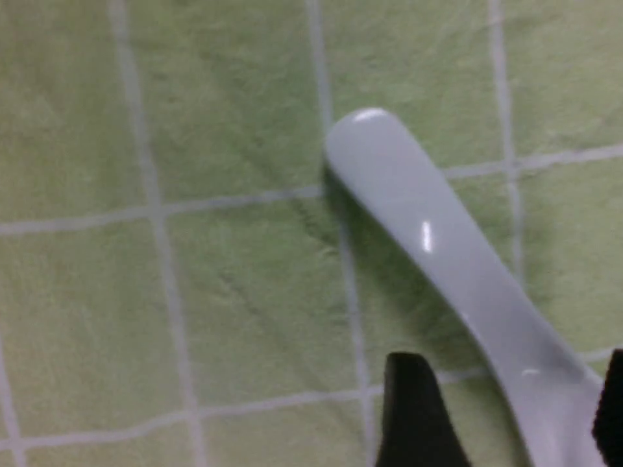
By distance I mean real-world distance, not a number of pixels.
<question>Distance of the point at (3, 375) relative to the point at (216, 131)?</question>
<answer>6.6 centimetres</answer>
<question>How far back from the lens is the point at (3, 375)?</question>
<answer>12.0 centimetres</answer>
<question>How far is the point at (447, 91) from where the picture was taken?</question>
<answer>12.6 centimetres</answer>
